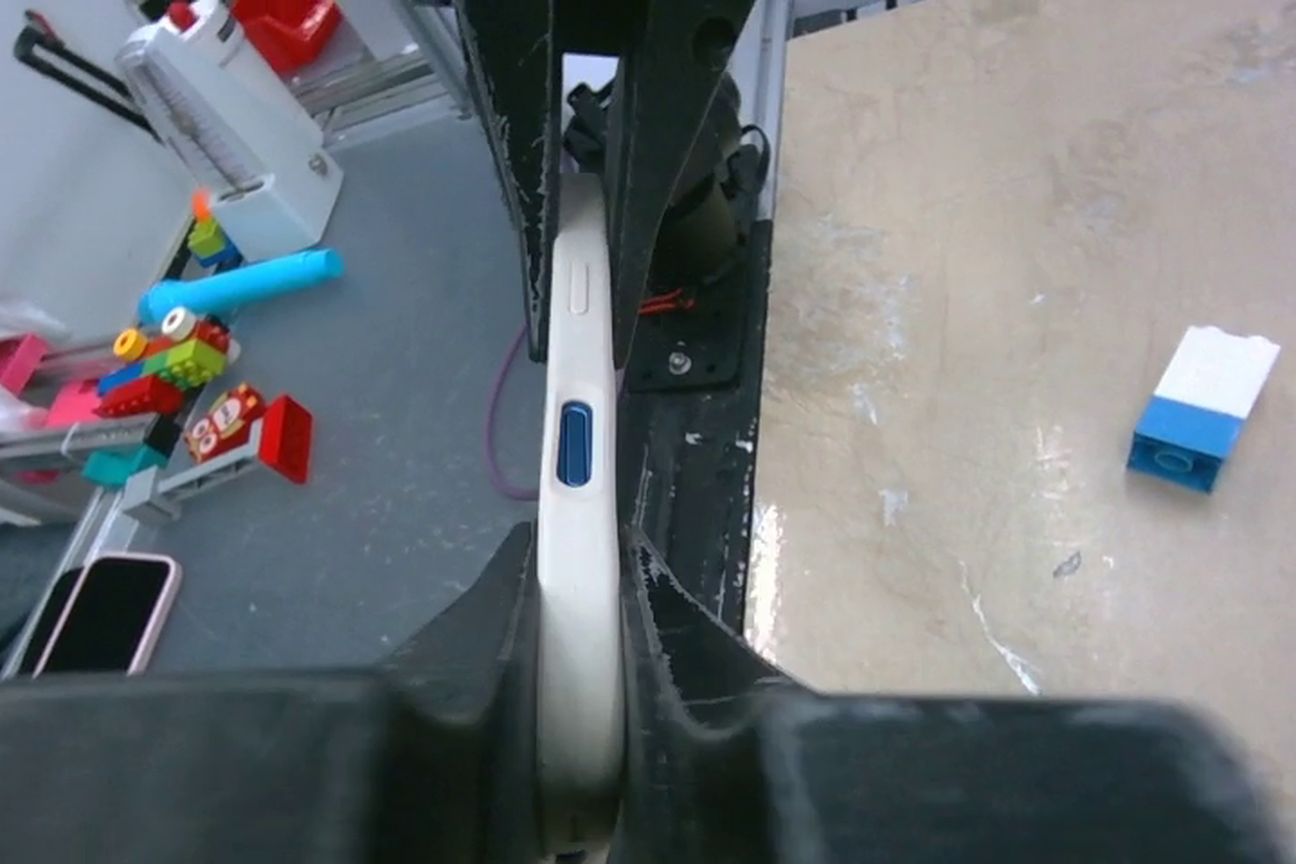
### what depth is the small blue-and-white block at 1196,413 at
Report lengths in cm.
31.1 cm

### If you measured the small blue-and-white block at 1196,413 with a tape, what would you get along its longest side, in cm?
6.4 cm

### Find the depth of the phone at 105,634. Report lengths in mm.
548 mm

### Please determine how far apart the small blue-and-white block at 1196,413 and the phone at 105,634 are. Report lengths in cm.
65.0 cm

